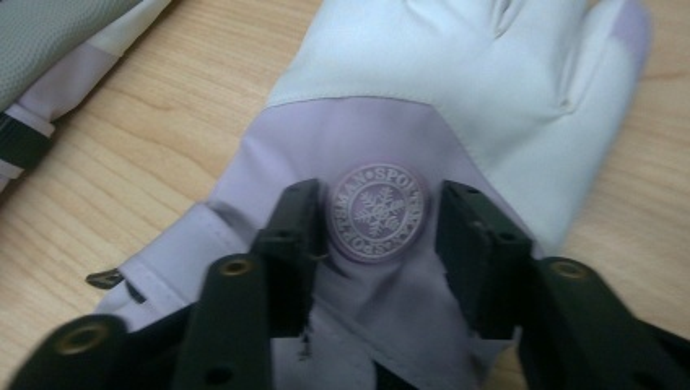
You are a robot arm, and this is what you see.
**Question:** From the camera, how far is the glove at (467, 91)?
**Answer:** Approx. 9.8 centimetres

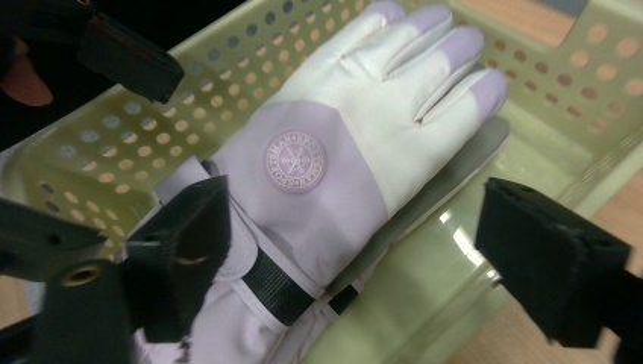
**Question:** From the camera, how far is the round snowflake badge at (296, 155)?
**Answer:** Approx. 15.5 centimetres

